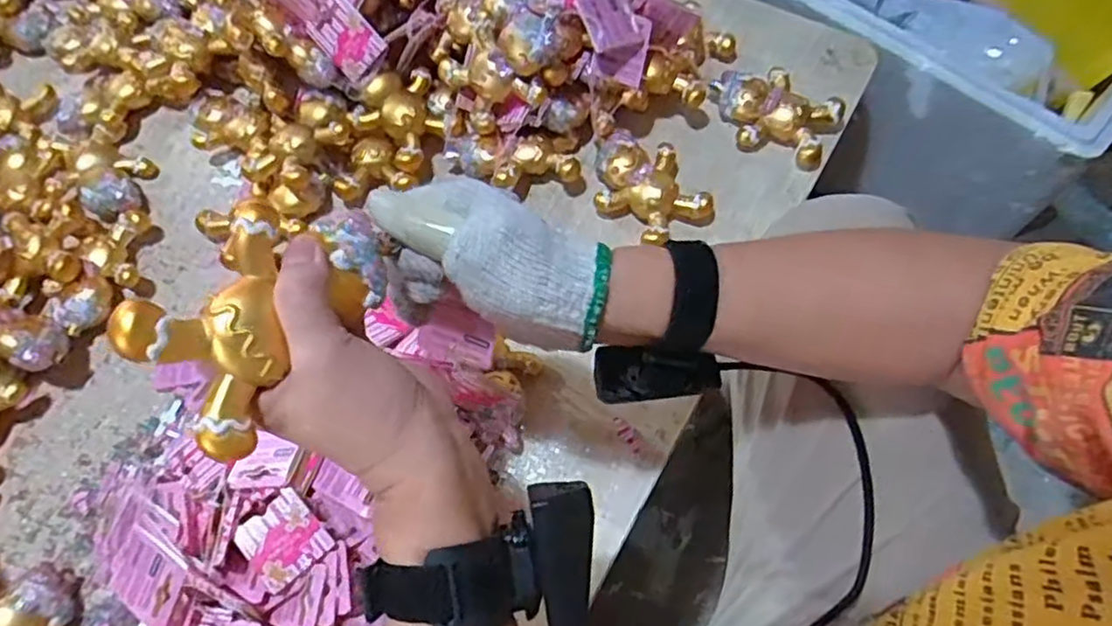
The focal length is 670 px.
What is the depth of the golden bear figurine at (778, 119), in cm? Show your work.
Opposite edges: (709, 89), (822, 146)
Actual span ≈ 11.8 cm
Span in pixels = sqrt((822 - 709)^2 + (146 - 89)^2) = 127 px
Distance = focal length * actual span / span in pixels = 670 * 11.8 / 127 = 62.3 cm
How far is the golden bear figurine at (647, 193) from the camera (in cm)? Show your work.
Opposite edges: (594, 196), (713, 196)
Actual span ≈ 10.5 cm
Span in pixels = 713 - 594 = 119 px
Distance = focal length * actual span / span in pixels = 670 * 10.5 / 119 = 59.1 cm
